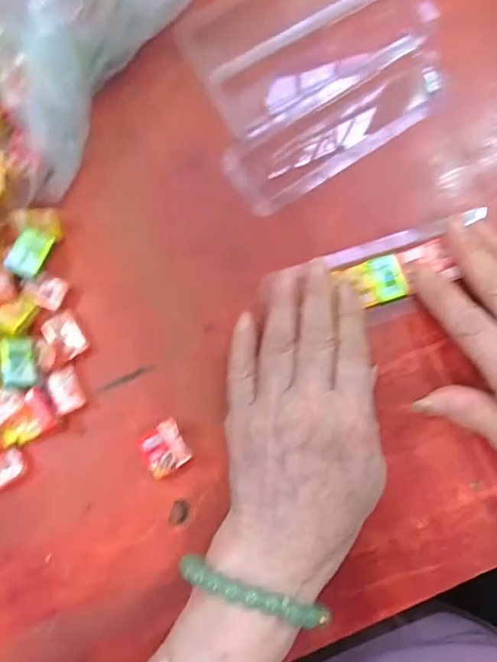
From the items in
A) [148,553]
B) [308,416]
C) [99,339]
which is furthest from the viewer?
[99,339]

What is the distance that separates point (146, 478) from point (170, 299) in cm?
10.5

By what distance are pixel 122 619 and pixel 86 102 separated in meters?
0.294

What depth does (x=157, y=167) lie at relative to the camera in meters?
0.326

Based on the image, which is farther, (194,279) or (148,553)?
(194,279)

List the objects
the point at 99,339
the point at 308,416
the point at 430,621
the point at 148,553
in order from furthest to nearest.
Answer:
the point at 430,621
the point at 99,339
the point at 148,553
the point at 308,416

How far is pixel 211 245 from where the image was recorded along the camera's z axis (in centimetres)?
31.3

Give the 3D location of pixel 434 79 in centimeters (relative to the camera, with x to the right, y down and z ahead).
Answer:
(10.6, -13.9, 30.2)

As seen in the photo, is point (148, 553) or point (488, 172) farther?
point (488, 172)

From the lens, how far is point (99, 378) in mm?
296

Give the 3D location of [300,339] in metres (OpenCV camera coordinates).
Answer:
(0.028, 0.005, 0.267)

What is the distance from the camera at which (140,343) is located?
0.994ft

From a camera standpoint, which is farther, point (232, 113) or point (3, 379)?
point (232, 113)

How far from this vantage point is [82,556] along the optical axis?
274 millimetres

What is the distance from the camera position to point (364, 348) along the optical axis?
0.874 feet

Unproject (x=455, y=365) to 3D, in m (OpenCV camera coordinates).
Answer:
(0.119, 0.020, 0.281)

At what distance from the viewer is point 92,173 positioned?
325 mm

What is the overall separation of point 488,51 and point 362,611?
33.5cm

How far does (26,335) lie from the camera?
0.292 metres

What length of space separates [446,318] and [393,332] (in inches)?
1.23

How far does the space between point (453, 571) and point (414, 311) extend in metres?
0.148

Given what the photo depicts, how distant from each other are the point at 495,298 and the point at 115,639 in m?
0.279

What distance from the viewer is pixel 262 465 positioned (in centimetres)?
23.8
